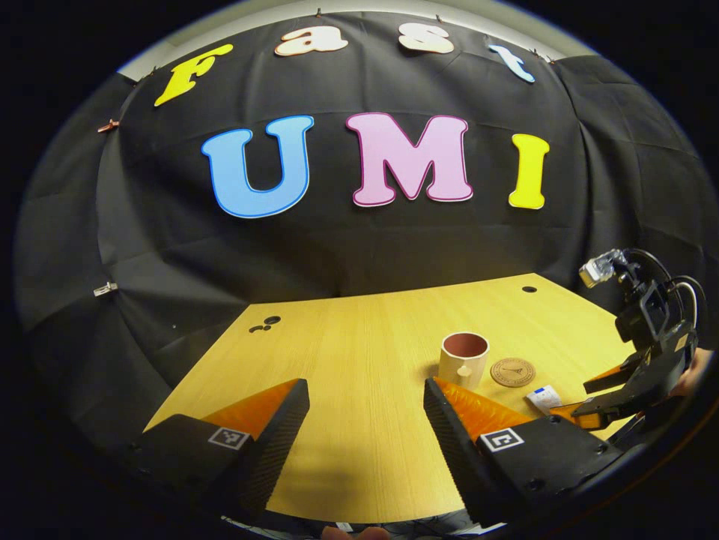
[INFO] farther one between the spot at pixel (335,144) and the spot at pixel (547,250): The spot at pixel (547,250)
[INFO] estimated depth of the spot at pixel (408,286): 76cm
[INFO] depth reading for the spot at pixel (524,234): 66cm
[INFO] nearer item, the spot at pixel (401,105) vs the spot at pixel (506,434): The spot at pixel (506,434)
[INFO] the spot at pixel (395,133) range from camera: 54cm
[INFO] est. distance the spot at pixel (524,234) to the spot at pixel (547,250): 15cm
